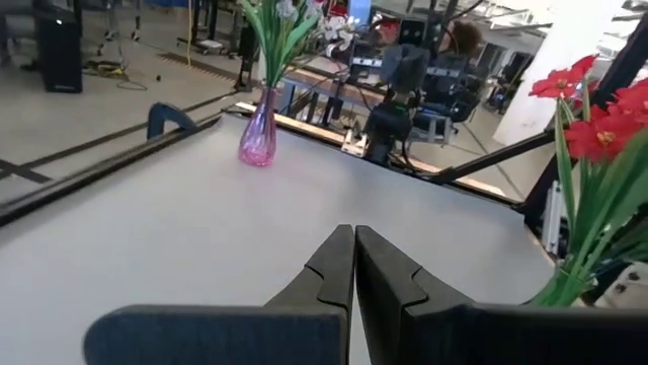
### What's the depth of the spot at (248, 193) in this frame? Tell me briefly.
It's about 519 mm away.

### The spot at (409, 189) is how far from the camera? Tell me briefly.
The spot at (409, 189) sits about 694 mm away.

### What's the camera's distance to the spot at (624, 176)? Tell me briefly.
249 mm or so.

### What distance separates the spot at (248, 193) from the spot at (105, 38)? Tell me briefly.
About 5447 mm apart.

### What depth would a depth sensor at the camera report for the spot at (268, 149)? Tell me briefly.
Approximately 613 mm.

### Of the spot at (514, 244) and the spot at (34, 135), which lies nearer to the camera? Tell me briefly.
That would be the spot at (514, 244).

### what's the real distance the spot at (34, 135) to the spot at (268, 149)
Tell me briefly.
2558 mm

